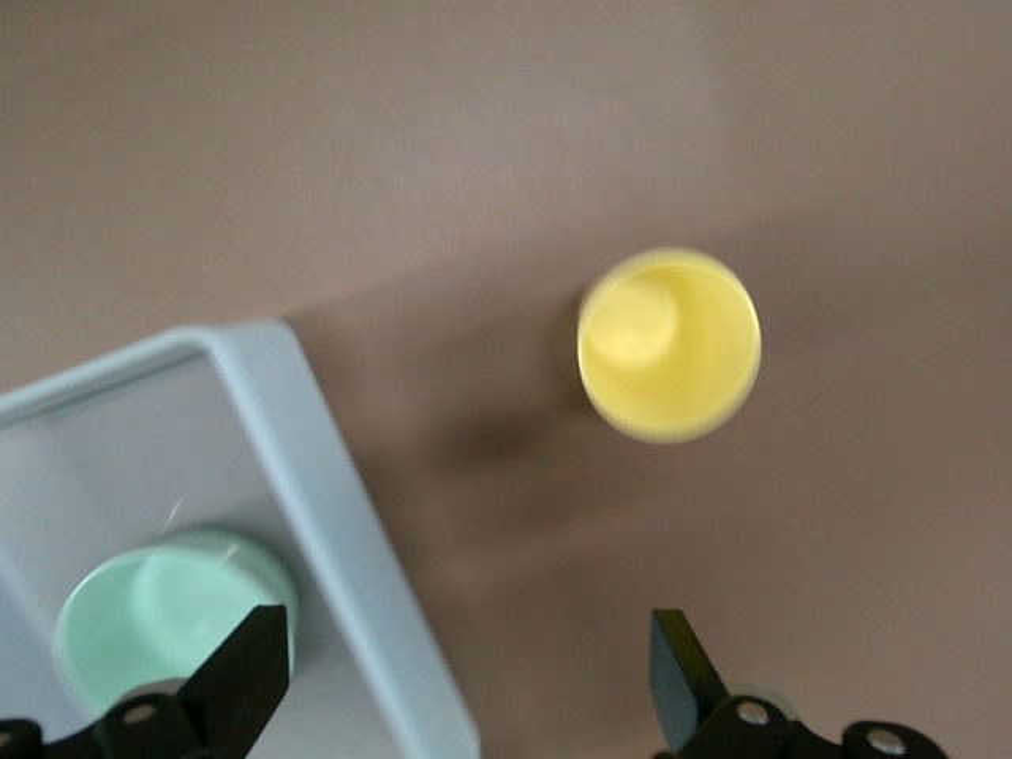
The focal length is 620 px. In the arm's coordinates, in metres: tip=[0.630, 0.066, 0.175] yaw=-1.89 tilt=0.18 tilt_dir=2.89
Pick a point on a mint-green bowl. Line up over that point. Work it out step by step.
Mint-green bowl: at (158, 617)
Going straight down, the gripper lands at: (487, 410)
Error right in the picture ≈ -0.204 m
Error up in the picture ≈ -0.126 m
Picture right, in the arm's axes = (cos(yaw), sin(yaw)) = (cos(-1.89), sin(-1.89)) = (-0.314, -0.949)
Picture up, in the arm's axes = (-sin(yaw), cos(yaw)) = (0.949, -0.314)
Move = error right × picture right + error up × picture up = -0.204 × (-0.314, -0.949) + (-0.126) × (0.949, -0.314) = (-0.056, 0.233) m
Goal = tip + move = (0.630, 0.066) + (-0.056, 0.233) = (0.574, 0.299) m
Length of the move = √((-0.056)² + 0.233²) = 0.240 m
Lined up to begin with (within 0.02 m)? 0.240 ≥ 0.02, so no
